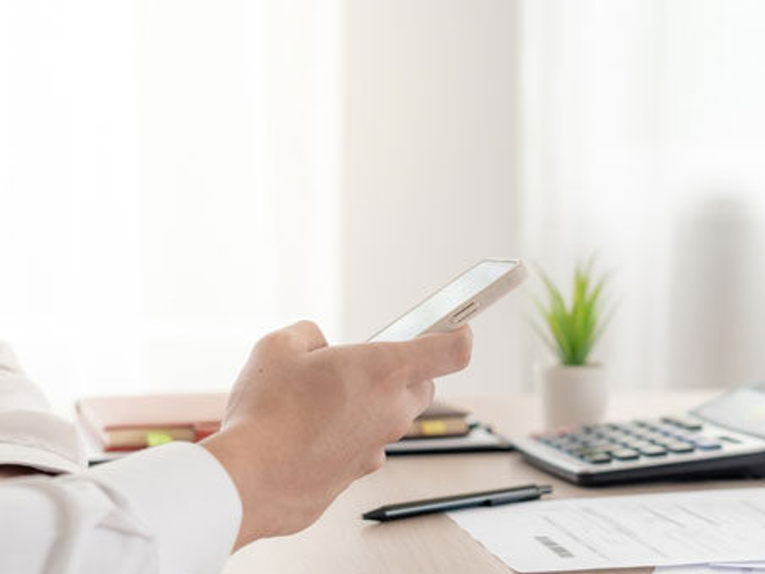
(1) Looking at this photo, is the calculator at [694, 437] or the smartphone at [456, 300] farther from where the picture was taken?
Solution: the calculator
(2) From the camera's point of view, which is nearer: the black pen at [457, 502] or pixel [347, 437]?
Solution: pixel [347, 437]
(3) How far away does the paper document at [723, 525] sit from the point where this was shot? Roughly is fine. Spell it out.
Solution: one thousand seventeen millimetres
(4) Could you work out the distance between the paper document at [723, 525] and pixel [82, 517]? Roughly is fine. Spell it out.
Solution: three hundred thirty-two millimetres
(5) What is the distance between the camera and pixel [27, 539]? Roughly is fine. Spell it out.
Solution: eight hundred seven millimetres
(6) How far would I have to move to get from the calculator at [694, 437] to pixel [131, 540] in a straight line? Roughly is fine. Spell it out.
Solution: four hundred twenty-three millimetres
